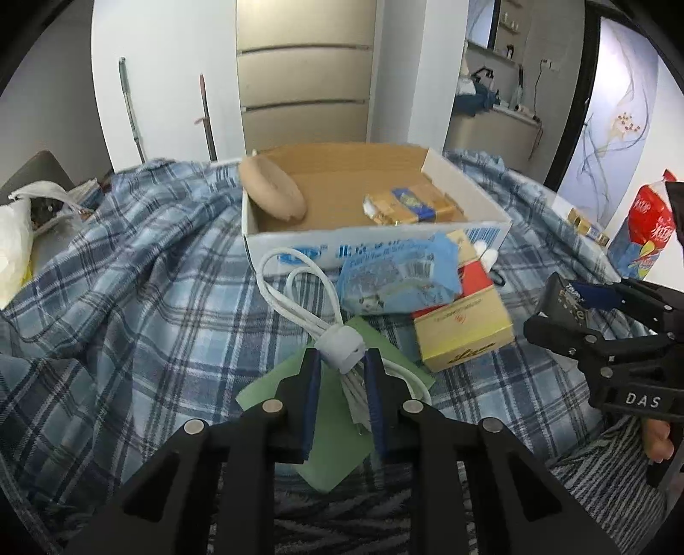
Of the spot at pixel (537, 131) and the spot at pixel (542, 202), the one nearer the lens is the spot at pixel (542, 202).
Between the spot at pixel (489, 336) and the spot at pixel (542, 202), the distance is 10.6 inches.
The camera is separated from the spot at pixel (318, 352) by 4.5 inches.
